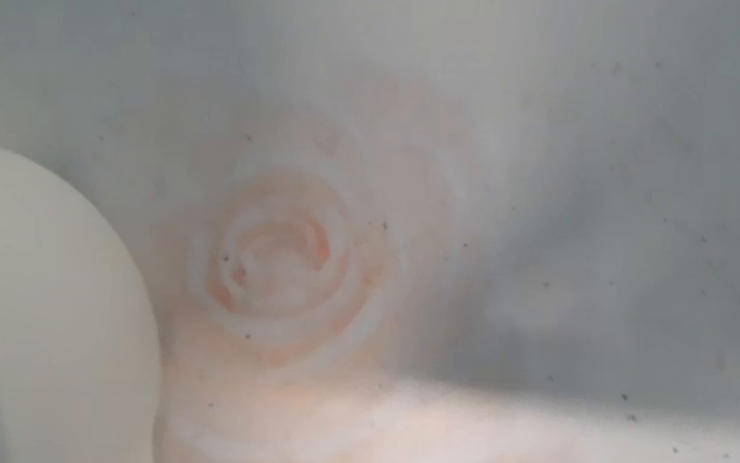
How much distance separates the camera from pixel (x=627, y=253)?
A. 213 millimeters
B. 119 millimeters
B.
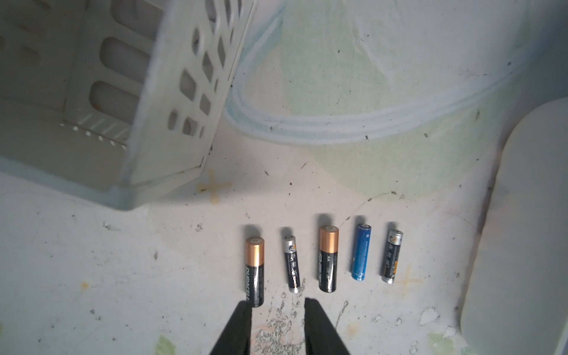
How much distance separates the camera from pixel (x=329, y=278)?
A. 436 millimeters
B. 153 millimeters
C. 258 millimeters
B.
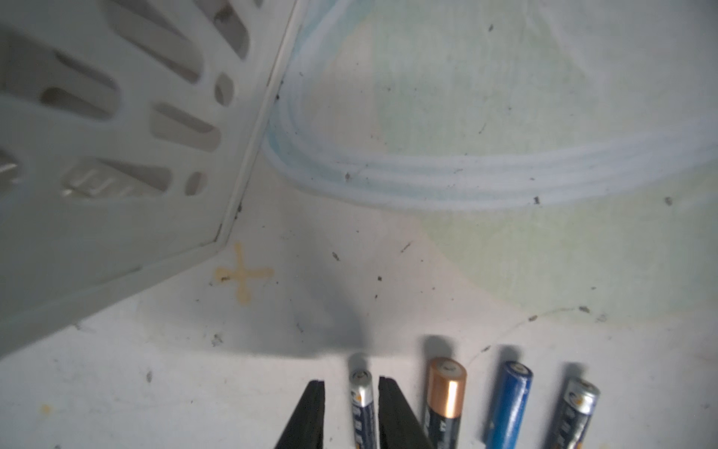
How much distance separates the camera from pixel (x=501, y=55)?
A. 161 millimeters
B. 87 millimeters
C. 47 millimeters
B.
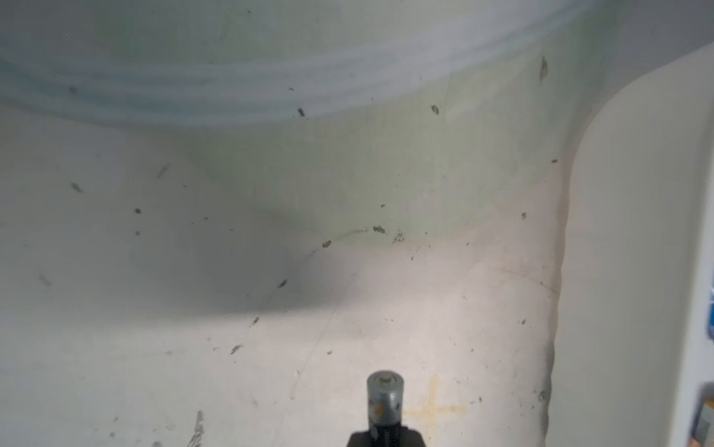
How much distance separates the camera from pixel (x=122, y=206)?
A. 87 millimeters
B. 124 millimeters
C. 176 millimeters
B.
